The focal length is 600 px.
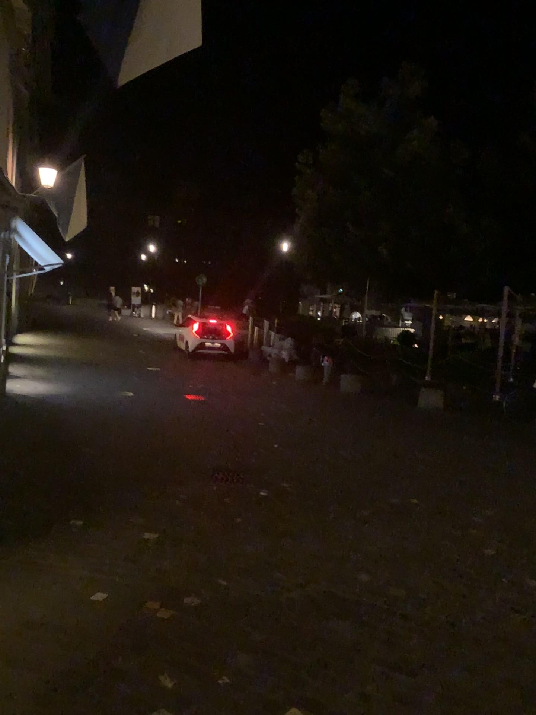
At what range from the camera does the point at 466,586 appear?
379 cm

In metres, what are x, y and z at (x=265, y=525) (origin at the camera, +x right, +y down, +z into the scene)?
(-0.01, 1.38, 4.68)

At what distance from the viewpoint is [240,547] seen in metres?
4.18

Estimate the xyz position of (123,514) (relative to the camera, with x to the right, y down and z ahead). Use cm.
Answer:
(-113, 129, 466)

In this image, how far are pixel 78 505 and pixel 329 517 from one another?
2.04 m

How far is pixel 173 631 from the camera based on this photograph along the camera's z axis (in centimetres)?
299

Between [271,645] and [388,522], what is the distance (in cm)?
220

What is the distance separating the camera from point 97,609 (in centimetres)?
316

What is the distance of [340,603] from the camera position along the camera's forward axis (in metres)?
3.43

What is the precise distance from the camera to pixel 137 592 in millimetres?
3393

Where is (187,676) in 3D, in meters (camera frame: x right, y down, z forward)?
(-0.35, 1.43, 2.62)

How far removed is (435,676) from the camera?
2.79 metres

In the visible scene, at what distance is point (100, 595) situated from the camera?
3.32 m

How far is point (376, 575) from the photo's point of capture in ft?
12.7
